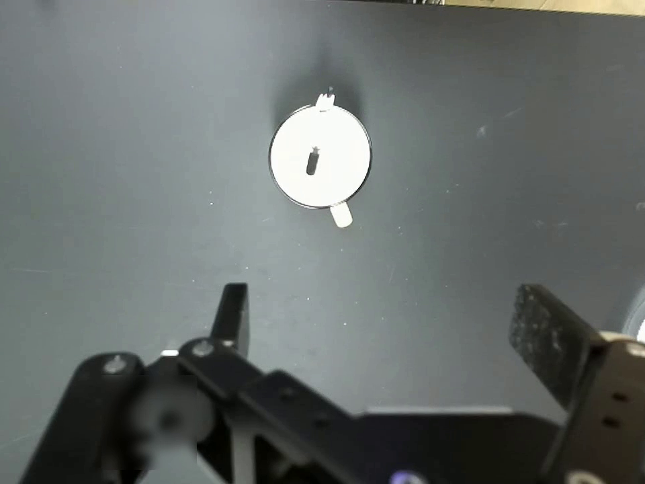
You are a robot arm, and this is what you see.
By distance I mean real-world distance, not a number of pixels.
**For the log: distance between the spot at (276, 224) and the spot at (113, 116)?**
about 8.2 in

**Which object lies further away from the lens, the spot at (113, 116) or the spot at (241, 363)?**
the spot at (113, 116)

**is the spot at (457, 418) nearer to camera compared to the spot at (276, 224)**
yes

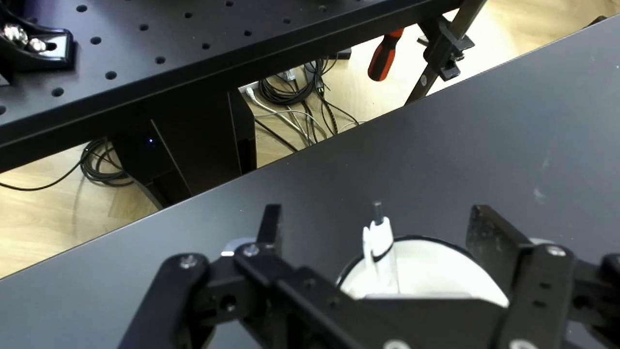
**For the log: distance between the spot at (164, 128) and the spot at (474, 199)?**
about 11.8 in

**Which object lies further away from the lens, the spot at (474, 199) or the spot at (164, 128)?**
the spot at (164, 128)

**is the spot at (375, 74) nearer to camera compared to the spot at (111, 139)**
yes

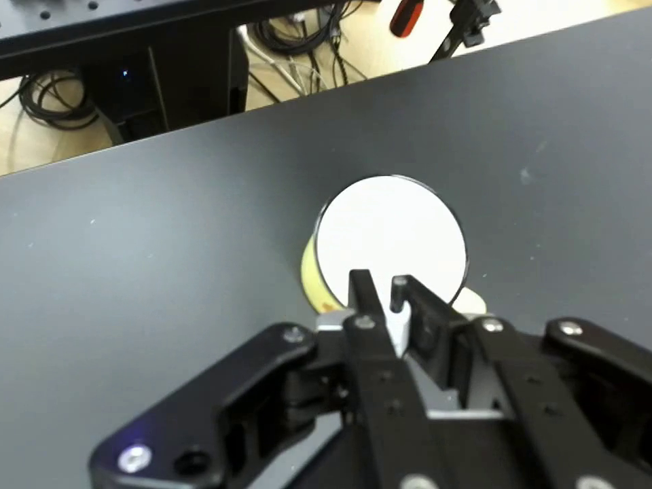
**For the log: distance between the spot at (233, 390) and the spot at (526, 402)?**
about 2.2 in

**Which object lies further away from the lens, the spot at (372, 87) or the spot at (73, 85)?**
the spot at (73, 85)

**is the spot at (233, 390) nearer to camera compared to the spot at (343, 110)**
yes

